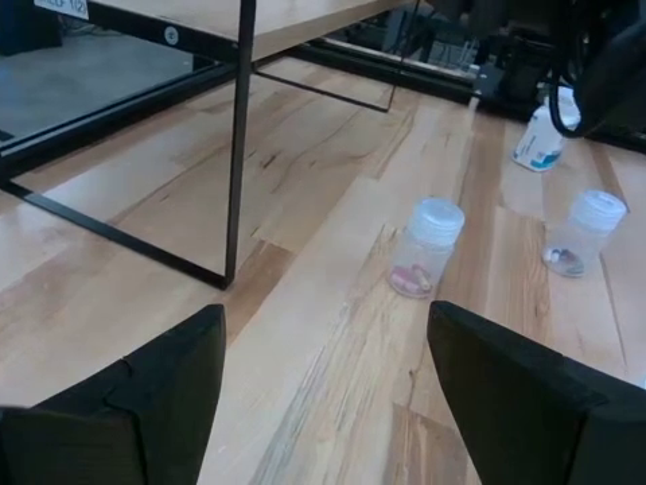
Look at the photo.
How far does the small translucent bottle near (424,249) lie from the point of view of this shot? around 27.4 cm
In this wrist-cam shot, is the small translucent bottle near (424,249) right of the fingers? yep
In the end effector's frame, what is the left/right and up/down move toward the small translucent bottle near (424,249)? right 7.6 cm; down 4.0 cm
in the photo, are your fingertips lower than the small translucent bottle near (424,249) yep
